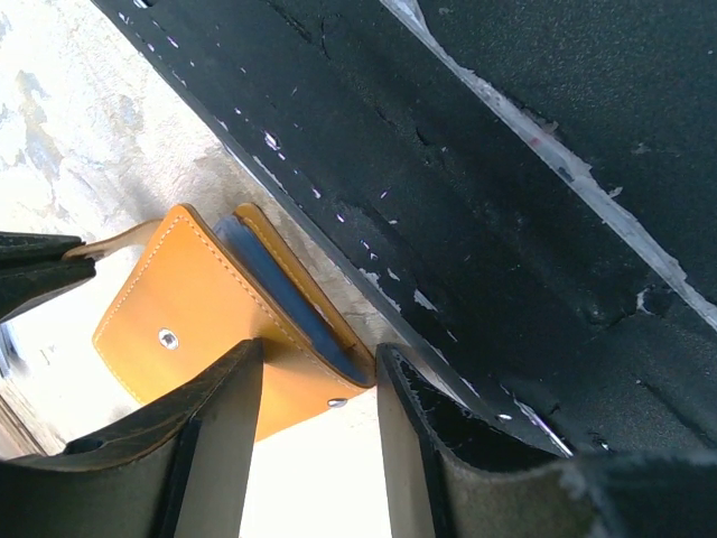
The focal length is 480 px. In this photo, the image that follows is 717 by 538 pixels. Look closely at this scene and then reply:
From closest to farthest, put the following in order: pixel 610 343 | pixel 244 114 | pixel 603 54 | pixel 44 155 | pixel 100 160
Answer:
pixel 603 54 < pixel 610 343 < pixel 244 114 < pixel 100 160 < pixel 44 155

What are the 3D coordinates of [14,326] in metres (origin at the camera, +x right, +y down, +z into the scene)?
(-0.242, 0.041, 0.327)

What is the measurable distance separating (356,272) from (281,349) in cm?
3.3

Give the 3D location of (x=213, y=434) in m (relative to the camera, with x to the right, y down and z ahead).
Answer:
(-0.027, 0.031, 0.088)

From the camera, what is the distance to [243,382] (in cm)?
11.5

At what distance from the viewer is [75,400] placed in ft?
1.057

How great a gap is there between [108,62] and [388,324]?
0.432 ft

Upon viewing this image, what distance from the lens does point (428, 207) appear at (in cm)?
11.8

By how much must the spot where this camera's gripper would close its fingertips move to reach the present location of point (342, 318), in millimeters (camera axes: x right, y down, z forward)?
(7, -10, 5)

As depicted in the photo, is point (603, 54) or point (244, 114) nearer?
point (603, 54)

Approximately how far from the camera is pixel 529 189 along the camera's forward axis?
103 millimetres

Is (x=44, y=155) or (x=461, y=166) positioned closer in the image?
(x=461, y=166)

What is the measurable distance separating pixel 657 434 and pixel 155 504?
0.108 metres

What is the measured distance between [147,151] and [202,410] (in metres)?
0.120

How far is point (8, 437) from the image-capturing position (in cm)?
41.9

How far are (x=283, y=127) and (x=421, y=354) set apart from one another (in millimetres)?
76

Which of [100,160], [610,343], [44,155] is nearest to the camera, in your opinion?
[610,343]

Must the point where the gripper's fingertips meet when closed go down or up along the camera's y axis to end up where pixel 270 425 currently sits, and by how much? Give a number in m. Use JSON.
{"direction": "down", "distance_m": 0.030}

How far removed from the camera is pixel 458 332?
0.424ft

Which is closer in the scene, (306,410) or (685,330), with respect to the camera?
(685,330)

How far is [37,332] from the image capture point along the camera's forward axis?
30.7cm

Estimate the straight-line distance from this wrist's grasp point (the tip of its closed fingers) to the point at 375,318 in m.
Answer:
0.020

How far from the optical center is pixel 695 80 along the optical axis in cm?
7.8

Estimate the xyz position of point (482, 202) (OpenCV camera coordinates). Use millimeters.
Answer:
(28, -15, 111)

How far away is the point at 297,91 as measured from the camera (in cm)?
12.4

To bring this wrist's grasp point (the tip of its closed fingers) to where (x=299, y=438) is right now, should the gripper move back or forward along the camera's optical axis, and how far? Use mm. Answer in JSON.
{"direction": "forward", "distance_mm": 49}

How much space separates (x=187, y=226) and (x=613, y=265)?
4.40 inches
